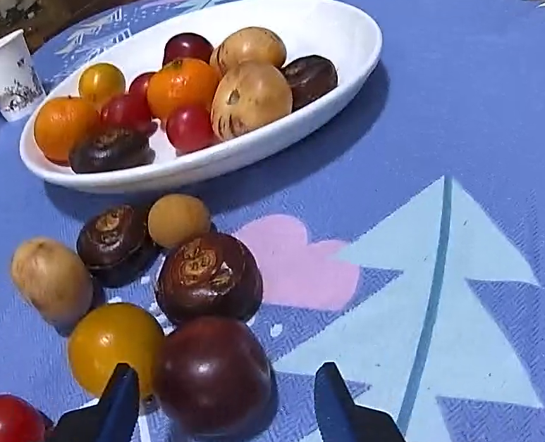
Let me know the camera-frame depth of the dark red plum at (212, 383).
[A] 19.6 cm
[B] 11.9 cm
[B] 11.9 cm

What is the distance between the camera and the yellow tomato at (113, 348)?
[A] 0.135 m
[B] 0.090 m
[A] 0.135 m

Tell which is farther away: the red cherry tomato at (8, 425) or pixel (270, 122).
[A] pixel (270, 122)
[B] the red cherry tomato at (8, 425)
[A] pixel (270, 122)

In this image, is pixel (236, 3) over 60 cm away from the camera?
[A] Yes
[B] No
[B] No

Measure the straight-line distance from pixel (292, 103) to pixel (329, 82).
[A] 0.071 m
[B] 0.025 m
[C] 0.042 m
[B] 0.025 m

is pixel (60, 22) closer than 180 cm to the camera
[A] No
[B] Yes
[B] Yes

